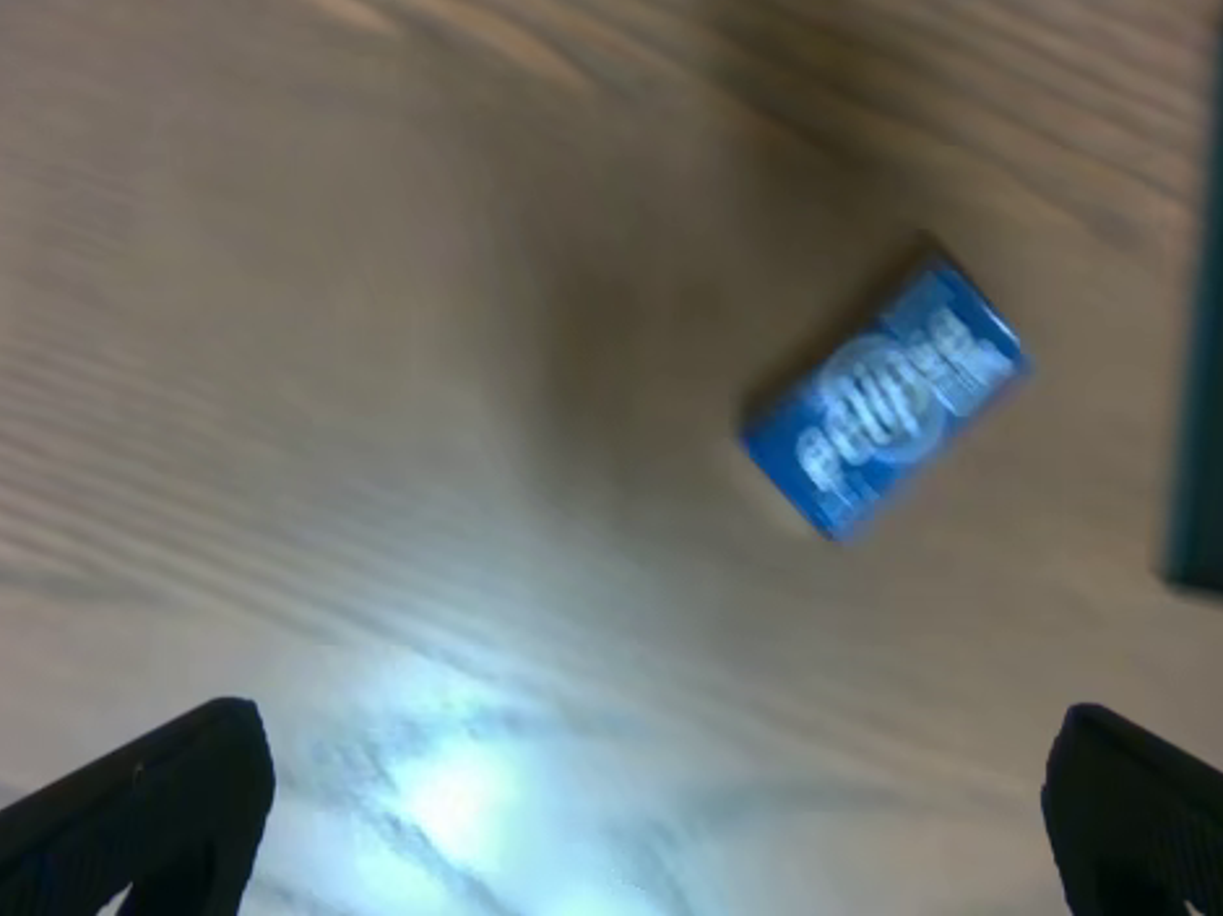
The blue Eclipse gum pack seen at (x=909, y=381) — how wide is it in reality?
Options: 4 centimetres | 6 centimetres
4 centimetres
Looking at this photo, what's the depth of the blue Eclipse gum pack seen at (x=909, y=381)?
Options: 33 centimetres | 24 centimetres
24 centimetres
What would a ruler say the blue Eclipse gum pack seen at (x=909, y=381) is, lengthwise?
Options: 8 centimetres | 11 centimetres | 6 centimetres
8 centimetres
